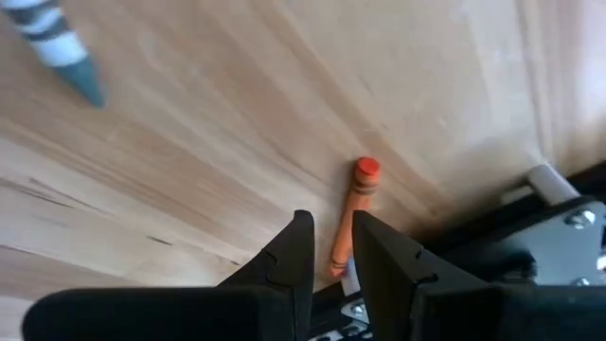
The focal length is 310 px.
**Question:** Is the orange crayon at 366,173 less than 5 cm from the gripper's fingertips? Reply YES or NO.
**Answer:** YES

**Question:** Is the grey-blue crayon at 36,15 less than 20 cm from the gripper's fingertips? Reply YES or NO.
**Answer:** YES

